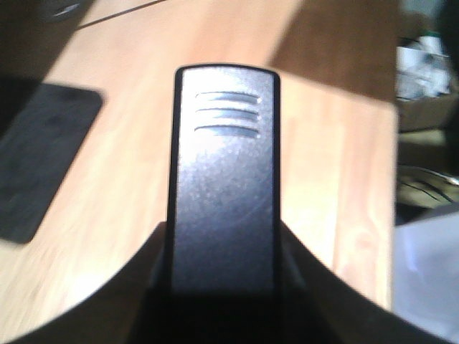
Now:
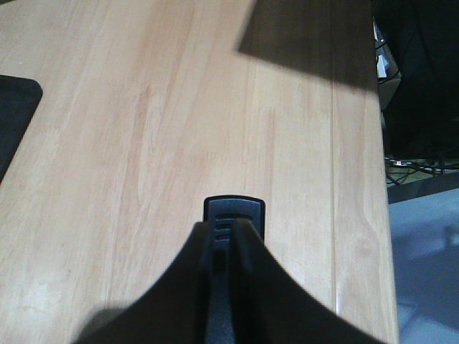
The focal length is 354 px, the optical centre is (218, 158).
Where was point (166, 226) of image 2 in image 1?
hidden
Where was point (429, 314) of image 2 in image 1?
out of view
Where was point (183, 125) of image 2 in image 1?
hidden
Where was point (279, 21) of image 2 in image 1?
[308, 39]
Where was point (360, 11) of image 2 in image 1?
[386, 30]
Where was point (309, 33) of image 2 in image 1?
[334, 50]
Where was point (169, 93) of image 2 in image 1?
hidden
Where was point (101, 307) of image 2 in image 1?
hidden
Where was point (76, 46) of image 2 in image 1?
[134, 63]
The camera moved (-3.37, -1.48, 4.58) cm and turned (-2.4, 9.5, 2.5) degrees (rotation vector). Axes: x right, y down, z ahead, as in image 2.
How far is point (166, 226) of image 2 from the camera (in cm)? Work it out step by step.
In image 1: hidden, so can't triangulate
Depth by eye: about 26.4 cm
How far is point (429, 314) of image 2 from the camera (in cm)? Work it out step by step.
In image 1: out of view, so can't triangulate
Depth by eye: about 48.3 cm
